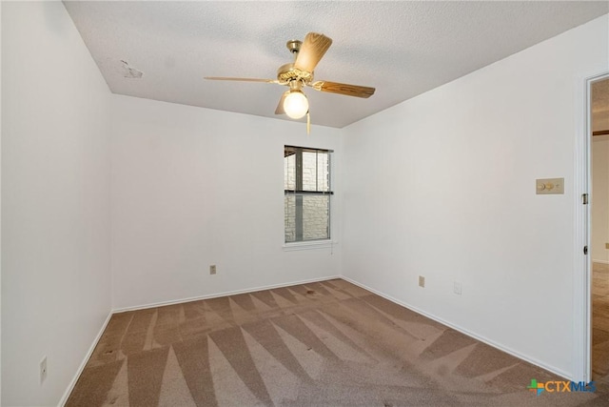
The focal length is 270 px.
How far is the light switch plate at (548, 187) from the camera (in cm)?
195.0
